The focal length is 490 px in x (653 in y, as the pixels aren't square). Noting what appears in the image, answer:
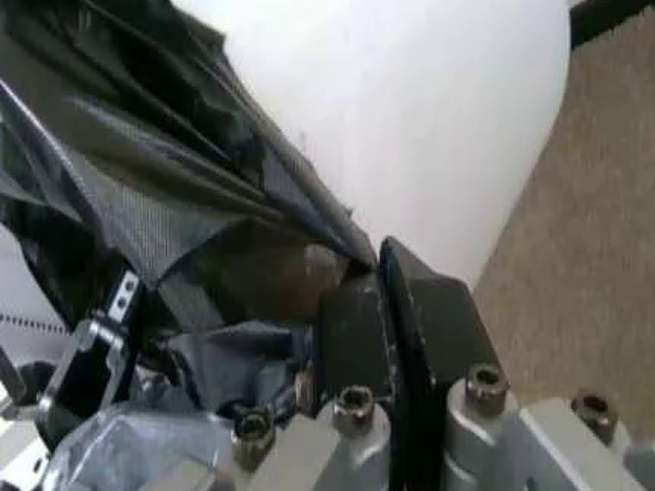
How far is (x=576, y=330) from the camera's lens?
1.923ft

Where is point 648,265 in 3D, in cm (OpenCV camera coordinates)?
(35.7, 1.7, 55.1)

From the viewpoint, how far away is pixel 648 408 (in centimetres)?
52.0

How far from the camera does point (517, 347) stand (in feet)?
2.078

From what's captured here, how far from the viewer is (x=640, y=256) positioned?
0.558 metres

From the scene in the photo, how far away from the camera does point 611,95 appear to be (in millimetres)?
617

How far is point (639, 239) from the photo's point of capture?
1.846 feet

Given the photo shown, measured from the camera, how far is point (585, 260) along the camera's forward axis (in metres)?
0.598

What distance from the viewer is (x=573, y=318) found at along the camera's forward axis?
23.33 inches

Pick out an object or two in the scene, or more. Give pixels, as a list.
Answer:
- garbage bag [116,157]

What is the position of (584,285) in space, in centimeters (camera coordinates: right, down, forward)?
(30.7, 3.6, 59.3)
